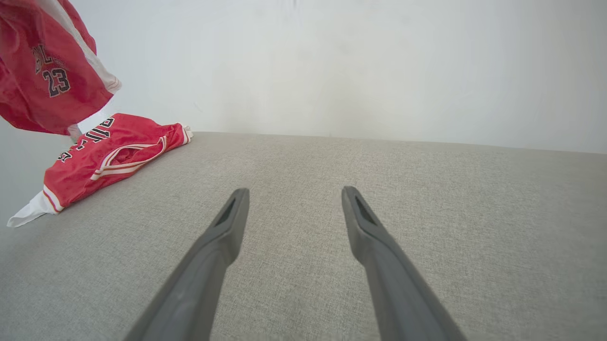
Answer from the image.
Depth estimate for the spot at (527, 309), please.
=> Approx. 15.3 cm
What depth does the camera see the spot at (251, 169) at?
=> Approx. 34.9 cm
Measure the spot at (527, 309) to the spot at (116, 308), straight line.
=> Approx. 33.5 cm
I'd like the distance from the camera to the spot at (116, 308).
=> Approx. 20.4 cm
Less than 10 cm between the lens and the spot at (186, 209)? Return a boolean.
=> False
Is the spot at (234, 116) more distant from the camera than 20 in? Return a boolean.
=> True
